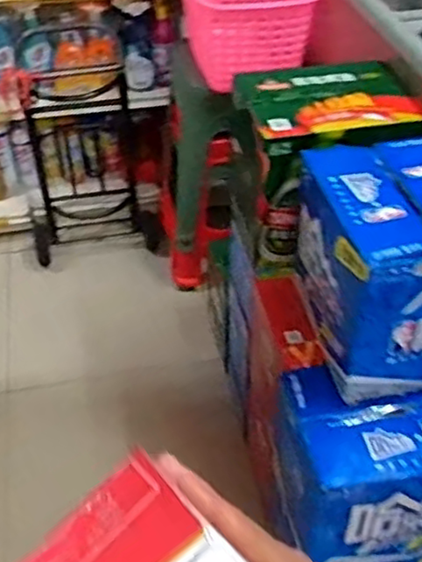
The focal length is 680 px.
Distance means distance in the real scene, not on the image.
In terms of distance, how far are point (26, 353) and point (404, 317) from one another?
4.212 ft

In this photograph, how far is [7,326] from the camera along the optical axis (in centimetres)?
208.2

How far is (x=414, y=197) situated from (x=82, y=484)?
1221 millimetres

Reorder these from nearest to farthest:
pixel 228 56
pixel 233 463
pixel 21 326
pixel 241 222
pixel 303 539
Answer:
1. pixel 303 539
2. pixel 241 222
3. pixel 228 56
4. pixel 233 463
5. pixel 21 326

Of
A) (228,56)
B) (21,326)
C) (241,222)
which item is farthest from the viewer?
(21,326)

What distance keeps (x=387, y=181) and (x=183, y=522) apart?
0.810m

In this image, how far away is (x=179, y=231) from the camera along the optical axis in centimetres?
208.8

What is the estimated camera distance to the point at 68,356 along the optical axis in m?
1.886

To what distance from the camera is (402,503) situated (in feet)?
3.401

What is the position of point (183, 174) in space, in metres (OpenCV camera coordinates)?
(-0.082, -0.315, 2.010)

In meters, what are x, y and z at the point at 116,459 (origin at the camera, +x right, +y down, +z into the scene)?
(-0.256, 0.480, 1.808)

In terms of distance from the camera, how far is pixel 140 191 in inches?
90.38

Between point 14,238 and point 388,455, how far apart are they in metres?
1.572

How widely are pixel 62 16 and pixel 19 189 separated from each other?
597mm

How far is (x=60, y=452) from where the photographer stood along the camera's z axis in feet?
5.926

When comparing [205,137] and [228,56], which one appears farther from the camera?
[205,137]

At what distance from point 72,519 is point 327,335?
0.827 metres

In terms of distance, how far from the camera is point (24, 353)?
1.940 metres

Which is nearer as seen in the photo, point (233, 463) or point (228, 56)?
point (228, 56)

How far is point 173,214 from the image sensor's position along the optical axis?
2.155 meters

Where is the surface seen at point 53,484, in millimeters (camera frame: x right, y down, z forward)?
(-416, 539, 1774)

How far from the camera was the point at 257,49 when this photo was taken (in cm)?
165.3

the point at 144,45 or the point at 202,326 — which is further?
the point at 144,45
